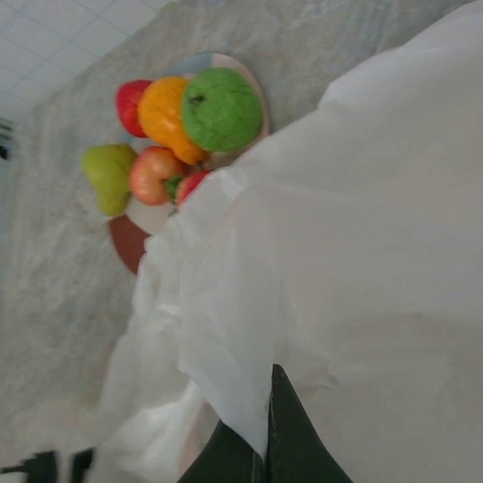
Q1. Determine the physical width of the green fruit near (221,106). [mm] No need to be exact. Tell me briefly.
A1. The width of the green fruit near (221,106) is 69 millimeters.

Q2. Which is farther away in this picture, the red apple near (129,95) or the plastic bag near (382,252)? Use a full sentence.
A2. Between the plastic bag near (382,252) and the red apple near (129,95), the one that lies farther from the camera is the red apple.

